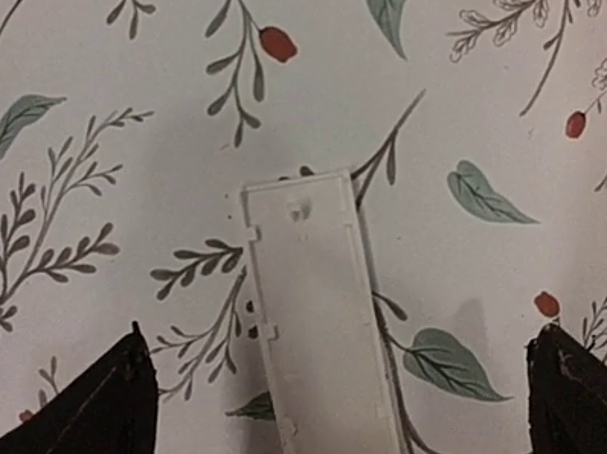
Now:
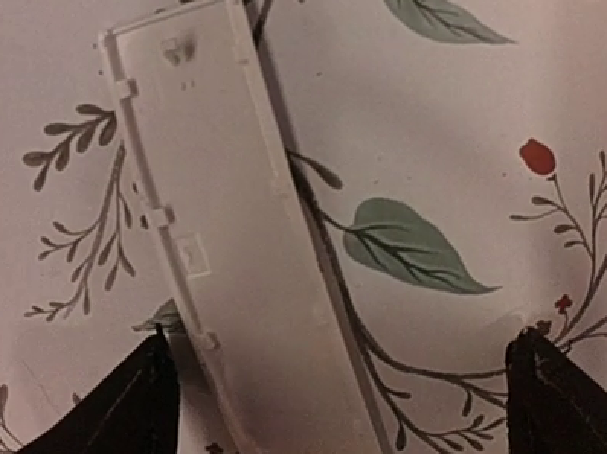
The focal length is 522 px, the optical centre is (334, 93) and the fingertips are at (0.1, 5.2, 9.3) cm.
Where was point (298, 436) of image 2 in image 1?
out of view
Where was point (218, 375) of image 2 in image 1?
[295, 453]
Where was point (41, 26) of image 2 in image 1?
[180, 172]
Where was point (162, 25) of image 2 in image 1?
[286, 190]
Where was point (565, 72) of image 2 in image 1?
[571, 244]
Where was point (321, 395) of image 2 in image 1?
out of view
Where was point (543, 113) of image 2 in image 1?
[553, 273]
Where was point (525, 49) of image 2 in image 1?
[545, 227]
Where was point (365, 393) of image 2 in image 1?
out of view
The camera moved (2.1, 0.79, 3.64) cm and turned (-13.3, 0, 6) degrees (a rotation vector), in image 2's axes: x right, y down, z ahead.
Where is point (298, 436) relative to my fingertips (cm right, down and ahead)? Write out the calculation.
Match in image 1: out of view, so can't triangulate
Estimated depth ≈ 9.5 cm
Right of the camera ≈ -0.8 cm
Down from the camera ≈ 7.3 cm
From the fingertips = (right, down, depth) - fingertips = (-0.8, 7.3, 9.5) - (0.1, 5.2, 9.3) = (-0.9, 2.1, 0.2) cm
Between the fingers? no
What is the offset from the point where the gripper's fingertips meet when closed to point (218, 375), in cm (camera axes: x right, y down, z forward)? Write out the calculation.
Match in image 1: (295, 453)
Lens distortion: too large to triangulate
Estimated depth ≈ 9.5 cm
Right of the camera ≈ -2.4 cm
Down from the camera ≈ 5.8 cm
From the fingertips = (right, down, depth) - fingertips = (-2.4, 5.8, 9.5) - (0.1, 5.2, 9.3) = (-2.5, 0.6, 0.2) cm
Between the fingers? maybe
